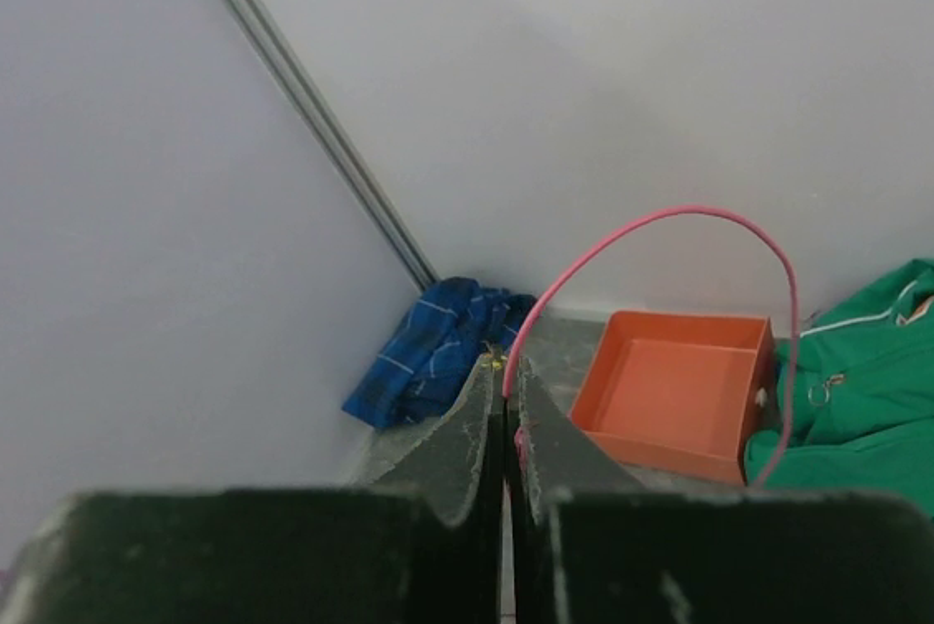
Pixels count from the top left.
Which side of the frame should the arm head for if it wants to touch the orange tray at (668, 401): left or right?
Right

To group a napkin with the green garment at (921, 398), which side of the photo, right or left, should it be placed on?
Right

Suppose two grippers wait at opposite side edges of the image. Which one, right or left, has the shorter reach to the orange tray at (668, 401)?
Right

